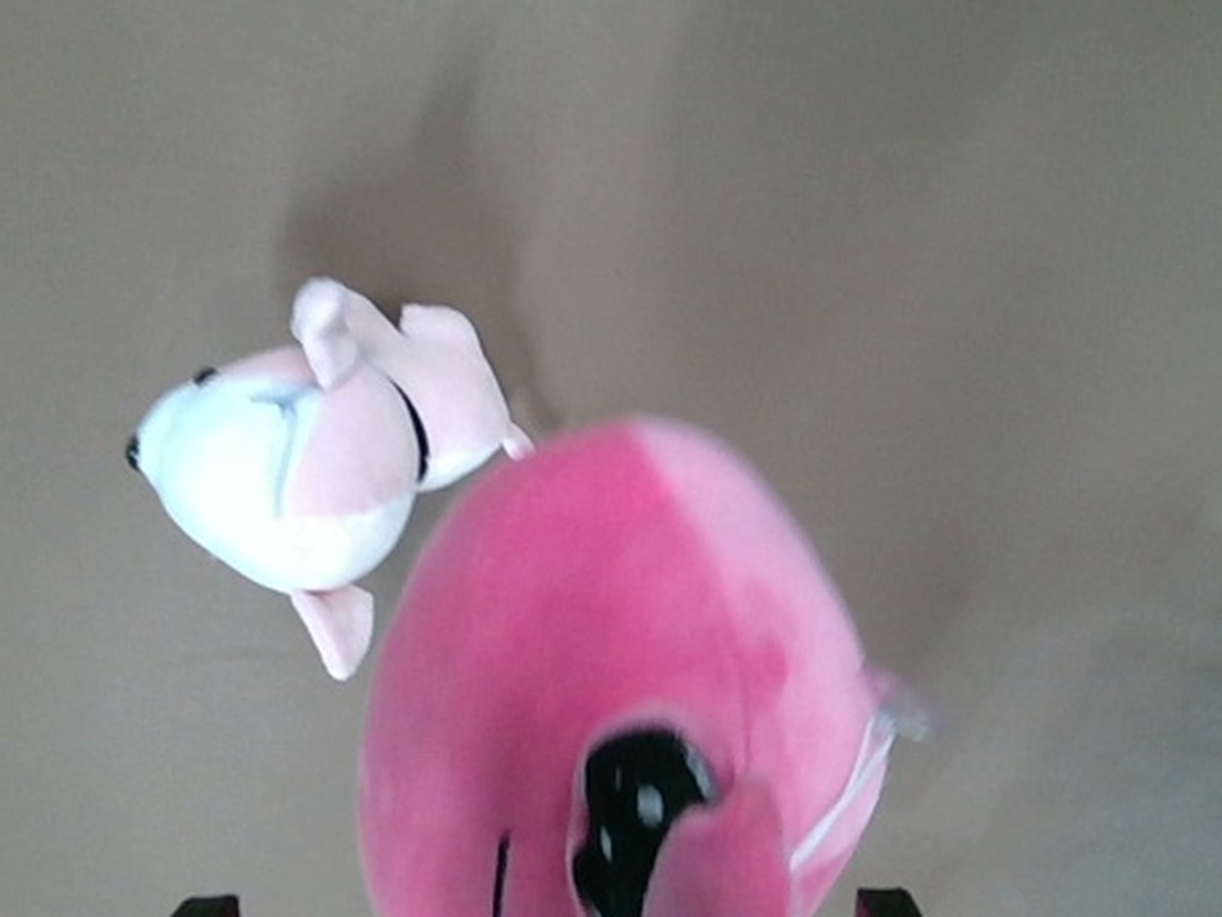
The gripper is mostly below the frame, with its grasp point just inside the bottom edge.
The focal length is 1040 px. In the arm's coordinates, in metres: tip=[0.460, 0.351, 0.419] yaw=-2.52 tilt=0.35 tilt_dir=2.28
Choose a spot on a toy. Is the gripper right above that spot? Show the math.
Toy: at (561, 690)
Spot straight below the gripper: (551, 755)
Error right in the picture ≈ 0.003 m
Error up in the picture ≈ 0.008 m
Picture right, in the arm's axes = (cos(yaw), sin(yaw)) = (cos(-2.52), sin(-2.52)) = (-0.813, -0.582)
Picture up, in the arm's axes = (-sin(yaw), cos(yaw)) = (0.582, -0.813)
Move = error right × picture right + error up × picture up = 0.003 × (-0.813, -0.582) + 0.008 × (0.582, -0.813) = (0.002, -0.008) m
New position = tip + move = (0.460, 0.351) + (0.002, -0.008) = (0.462, 0.343) m
Length of the move = √(0.002² + (-0.008)²) = 0.008 m
Lined up (within 0.02 m)? 0.008 < 0.02, so yes
